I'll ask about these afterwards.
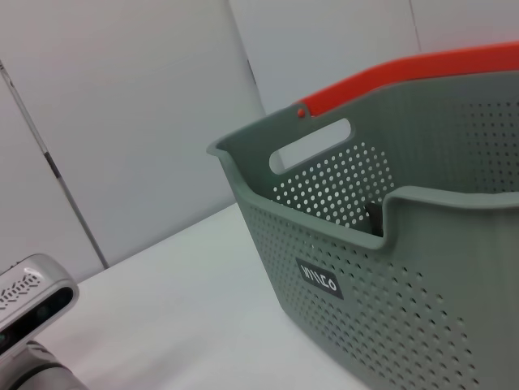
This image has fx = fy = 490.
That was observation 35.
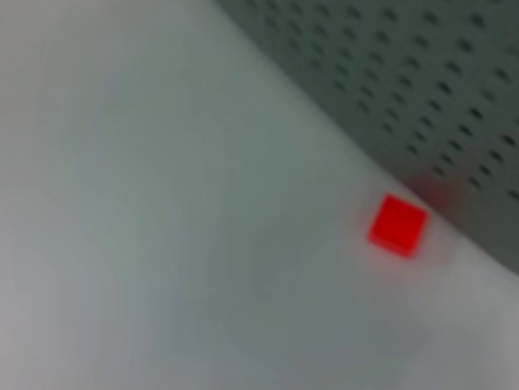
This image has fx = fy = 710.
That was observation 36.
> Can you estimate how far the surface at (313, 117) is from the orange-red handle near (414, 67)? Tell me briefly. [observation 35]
I'd say 4.7 inches.
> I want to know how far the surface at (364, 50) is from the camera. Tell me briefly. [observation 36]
Looks like 7.6 inches.
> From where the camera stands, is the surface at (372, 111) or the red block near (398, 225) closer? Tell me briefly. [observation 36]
It's the surface at (372, 111).
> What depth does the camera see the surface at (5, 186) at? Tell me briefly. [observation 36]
That's 10.7 inches.
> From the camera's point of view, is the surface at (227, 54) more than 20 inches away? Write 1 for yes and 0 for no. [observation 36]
0
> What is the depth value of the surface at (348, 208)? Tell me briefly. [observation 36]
That's 10.5 inches.
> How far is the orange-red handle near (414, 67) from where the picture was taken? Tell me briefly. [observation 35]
21.0 inches, roughly.
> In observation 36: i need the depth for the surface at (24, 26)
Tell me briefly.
I'd estimate 11.5 inches.
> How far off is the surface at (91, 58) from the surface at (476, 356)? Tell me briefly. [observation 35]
Around 28.0 inches, point to point.
